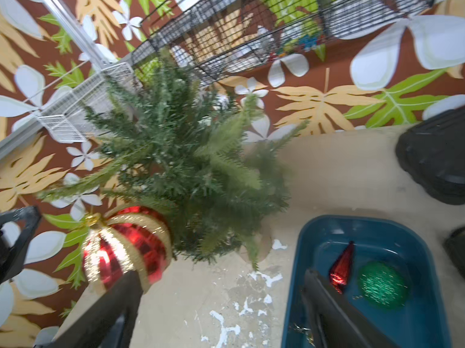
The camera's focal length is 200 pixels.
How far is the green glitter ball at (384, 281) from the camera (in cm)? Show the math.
Physical size ~ 5.3 cm
Opposite edges: (373, 303), (392, 267)
Apparent size = sqrt((392 - 373)**2 + (303 - 267)**2) = 41 px
Distance = focal length * physical size / apparent size = 200 * 5.3 / 41 = 25.9 cm
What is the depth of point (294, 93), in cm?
54.8
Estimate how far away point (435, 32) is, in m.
0.362
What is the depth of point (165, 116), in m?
0.240
